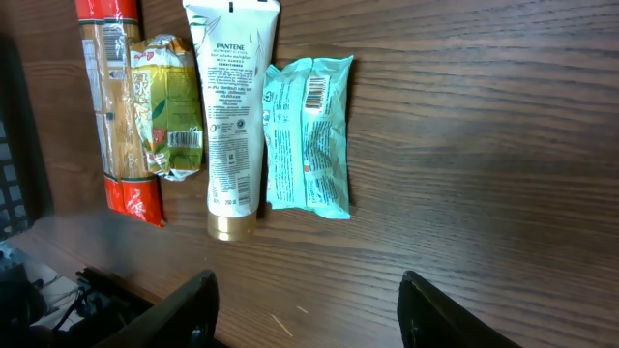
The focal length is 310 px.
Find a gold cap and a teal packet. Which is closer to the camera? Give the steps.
Gold cap: pixel (228, 228), depth ~ 28.9 cm
Teal packet: pixel (304, 100), depth ~ 23.6 cm
Compare the depths: 23.6 < 28.9
Answer: teal packet
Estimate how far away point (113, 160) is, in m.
0.381
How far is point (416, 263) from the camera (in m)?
0.254
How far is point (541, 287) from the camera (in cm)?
21.2
